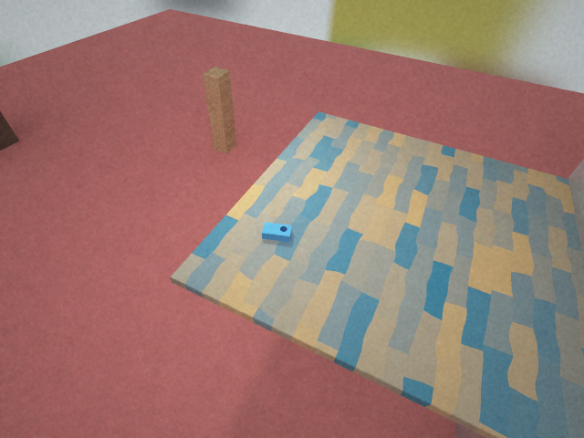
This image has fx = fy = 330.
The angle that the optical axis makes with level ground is 46°.
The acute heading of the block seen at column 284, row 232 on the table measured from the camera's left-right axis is 8°.
